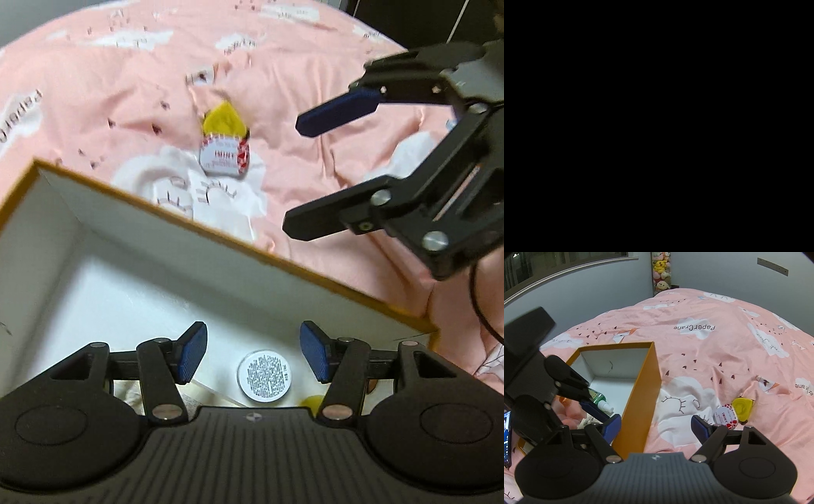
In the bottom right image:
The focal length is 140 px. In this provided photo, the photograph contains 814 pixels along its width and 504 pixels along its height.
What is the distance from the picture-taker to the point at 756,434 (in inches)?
2.75

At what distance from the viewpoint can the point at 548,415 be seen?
0.391ft

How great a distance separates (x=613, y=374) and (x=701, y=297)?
850 mm

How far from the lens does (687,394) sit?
12.52 inches

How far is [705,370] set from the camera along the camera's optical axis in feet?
1.184

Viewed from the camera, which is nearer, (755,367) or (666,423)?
(666,423)

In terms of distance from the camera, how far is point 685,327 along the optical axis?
538mm

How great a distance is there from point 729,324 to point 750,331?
0.296ft

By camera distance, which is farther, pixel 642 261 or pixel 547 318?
pixel 642 261

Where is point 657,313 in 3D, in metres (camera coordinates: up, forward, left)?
(0.315, 0.615, -0.008)

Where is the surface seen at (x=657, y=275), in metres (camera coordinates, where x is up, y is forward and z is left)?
(1.480, 1.625, -0.012)

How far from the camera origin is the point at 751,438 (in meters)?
0.072

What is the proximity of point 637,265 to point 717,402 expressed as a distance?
1.939 meters

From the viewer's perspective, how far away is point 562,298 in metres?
0.942

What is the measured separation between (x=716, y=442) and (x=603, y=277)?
1698 millimetres

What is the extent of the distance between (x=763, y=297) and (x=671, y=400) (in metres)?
1.906

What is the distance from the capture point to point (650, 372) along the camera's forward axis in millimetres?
272

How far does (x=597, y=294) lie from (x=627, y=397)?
1410mm

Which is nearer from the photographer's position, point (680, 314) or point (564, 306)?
point (680, 314)

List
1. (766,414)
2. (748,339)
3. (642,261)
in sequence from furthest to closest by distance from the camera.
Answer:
(642,261)
(748,339)
(766,414)

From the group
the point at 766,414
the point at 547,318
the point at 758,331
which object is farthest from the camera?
the point at 758,331

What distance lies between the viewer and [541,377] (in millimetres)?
134

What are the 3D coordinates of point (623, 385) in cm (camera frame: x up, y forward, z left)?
(-0.9, 37.0, 8.5)
